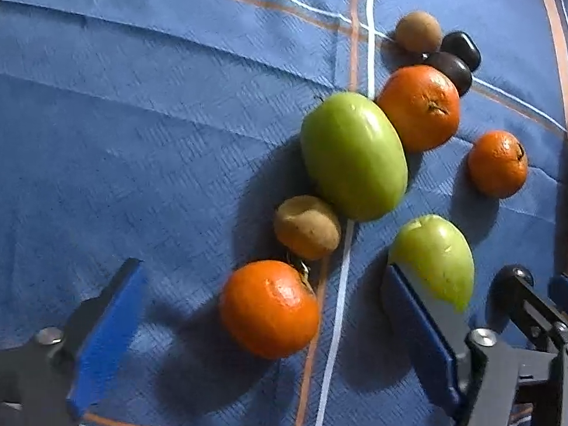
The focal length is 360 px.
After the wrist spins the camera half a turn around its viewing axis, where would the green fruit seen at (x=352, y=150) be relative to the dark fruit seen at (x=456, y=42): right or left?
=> right
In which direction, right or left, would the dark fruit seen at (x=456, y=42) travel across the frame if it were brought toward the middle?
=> left
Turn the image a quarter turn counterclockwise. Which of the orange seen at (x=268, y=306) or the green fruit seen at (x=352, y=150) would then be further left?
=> the green fruit
